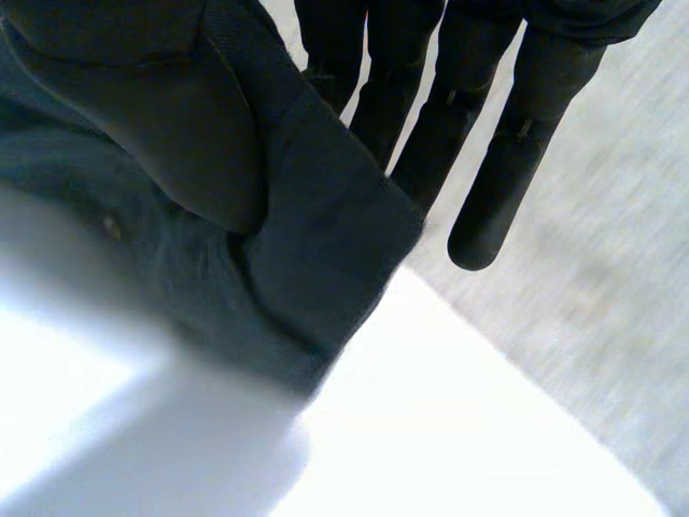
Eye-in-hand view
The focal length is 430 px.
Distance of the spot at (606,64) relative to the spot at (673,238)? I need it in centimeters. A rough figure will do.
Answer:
21 cm.
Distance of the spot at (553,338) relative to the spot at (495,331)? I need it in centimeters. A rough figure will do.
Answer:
7 cm.
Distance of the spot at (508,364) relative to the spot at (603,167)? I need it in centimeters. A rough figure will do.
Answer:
27 cm.
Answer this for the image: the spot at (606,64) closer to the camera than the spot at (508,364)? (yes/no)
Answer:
Yes.
